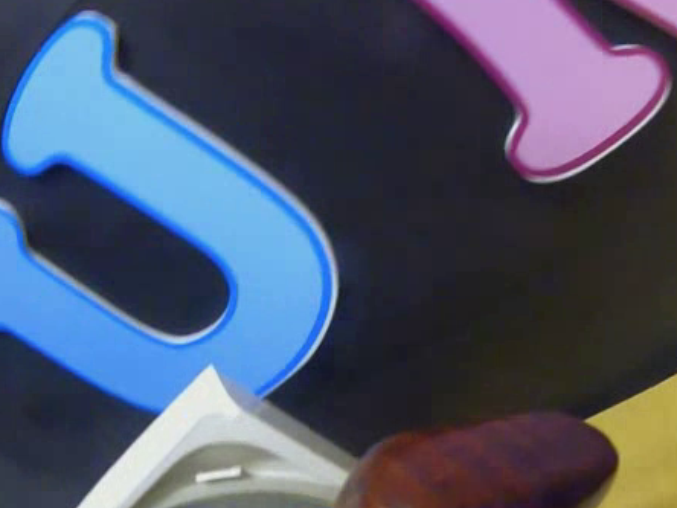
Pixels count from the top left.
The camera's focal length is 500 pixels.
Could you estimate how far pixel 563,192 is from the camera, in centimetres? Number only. 28
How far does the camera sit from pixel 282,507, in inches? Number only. 9
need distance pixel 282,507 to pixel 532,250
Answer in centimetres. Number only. 23
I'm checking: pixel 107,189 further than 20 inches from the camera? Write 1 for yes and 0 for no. 0
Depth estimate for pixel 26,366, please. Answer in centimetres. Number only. 35
